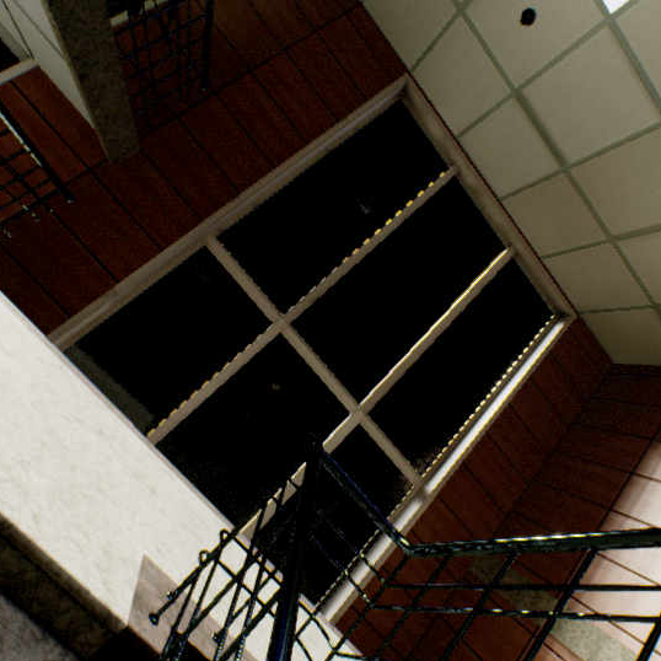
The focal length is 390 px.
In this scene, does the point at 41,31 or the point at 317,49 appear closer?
the point at 41,31

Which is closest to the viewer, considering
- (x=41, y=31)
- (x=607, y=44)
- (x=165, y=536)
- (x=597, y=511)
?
(x=165, y=536)

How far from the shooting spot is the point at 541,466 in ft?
17.5

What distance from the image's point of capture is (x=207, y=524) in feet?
10.7

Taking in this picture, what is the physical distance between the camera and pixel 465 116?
15.5ft

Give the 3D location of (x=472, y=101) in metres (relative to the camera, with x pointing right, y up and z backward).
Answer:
(1.67, 2.71, -4.53)

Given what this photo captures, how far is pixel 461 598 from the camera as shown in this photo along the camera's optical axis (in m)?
4.65

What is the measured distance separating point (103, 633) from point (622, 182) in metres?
5.29

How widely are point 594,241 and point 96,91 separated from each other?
206 inches

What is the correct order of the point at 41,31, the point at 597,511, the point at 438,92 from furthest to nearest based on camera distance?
the point at 438,92 → the point at 597,511 → the point at 41,31

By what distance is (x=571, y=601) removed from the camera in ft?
12.8

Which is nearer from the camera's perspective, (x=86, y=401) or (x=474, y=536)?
(x=86, y=401)

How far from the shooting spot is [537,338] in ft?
18.4

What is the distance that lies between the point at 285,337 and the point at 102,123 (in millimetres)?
2531

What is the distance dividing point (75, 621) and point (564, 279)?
598cm

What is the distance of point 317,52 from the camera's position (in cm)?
445

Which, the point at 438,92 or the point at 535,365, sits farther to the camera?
the point at 535,365

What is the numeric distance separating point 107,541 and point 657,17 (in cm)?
505

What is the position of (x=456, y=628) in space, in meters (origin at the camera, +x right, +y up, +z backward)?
(1.36, -3.22, -4.43)

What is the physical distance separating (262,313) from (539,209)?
145 inches

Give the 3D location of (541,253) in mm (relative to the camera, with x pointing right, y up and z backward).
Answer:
(2882, 1068, -5384)

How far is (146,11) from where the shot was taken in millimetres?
3819

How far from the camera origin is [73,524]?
5.51ft
